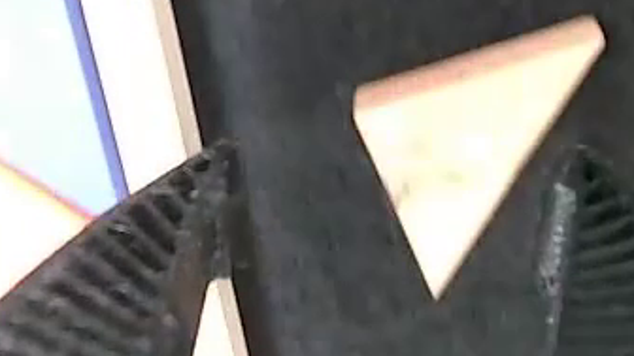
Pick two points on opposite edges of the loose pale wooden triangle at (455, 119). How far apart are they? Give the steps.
True span ≈ 2.3 cm
Edge pixels: (391, 77), (522, 163)
Apparent span = √((522 − 391)² + (163 − 77)²) = 157 px
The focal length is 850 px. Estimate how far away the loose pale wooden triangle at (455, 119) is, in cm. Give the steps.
Distance = focal length × true span ÷ apparent span = 850 × 2.3 ÷ 157 = 12.5 cm
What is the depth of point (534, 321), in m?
0.143
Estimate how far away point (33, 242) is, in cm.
13.4
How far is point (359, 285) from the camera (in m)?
0.142
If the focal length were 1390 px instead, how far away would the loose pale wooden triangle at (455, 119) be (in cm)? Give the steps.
Distance = focal length × true span ÷ apparent span = 1390 × 2.3 ÷ 157 = 20.4 cm
